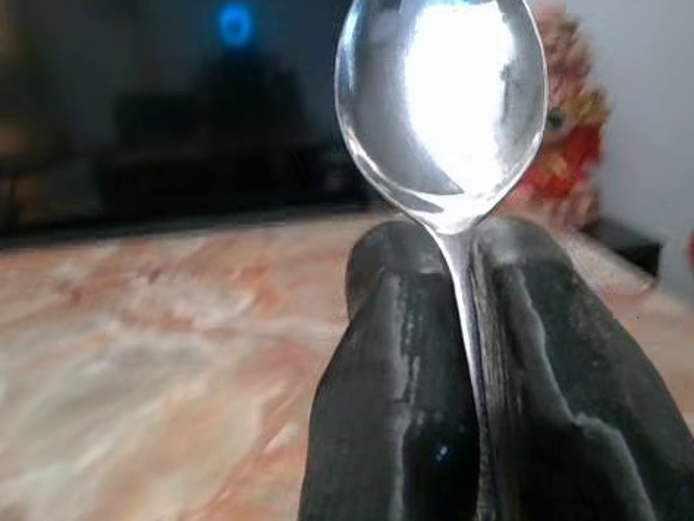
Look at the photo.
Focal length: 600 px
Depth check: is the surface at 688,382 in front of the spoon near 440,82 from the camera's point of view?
No.

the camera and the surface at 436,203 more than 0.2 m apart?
No.

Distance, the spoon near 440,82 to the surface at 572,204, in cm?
121.3 cm.

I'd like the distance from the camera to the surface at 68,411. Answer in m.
0.430 m.

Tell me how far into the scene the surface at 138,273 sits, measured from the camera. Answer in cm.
72.1 cm.

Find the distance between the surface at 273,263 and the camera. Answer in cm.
70.9 cm.

